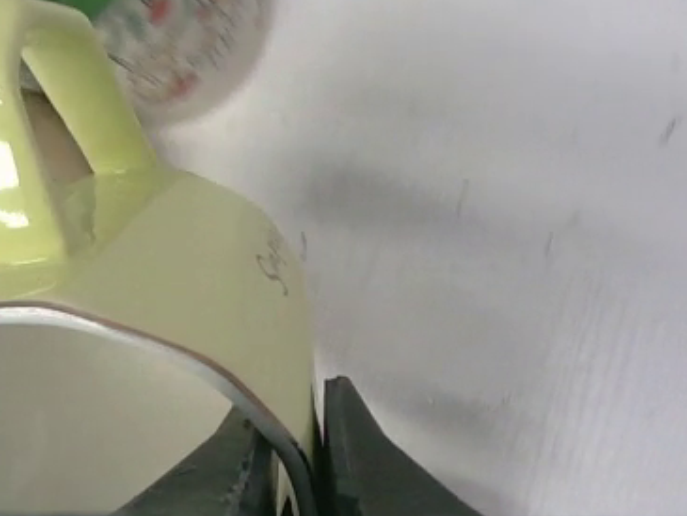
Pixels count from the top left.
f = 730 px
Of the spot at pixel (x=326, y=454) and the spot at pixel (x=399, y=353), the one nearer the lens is the spot at pixel (x=326, y=454).
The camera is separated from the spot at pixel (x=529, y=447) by 29.8 centimetres.
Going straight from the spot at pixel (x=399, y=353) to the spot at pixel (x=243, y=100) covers 12.9 centimetres.
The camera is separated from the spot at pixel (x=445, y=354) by 30.5 centimetres.
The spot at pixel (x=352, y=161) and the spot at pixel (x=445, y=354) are 9.0 centimetres apart.
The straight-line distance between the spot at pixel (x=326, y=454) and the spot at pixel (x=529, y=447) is 20.7 centimetres.
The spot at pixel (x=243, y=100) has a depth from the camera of 32.3 centimetres.
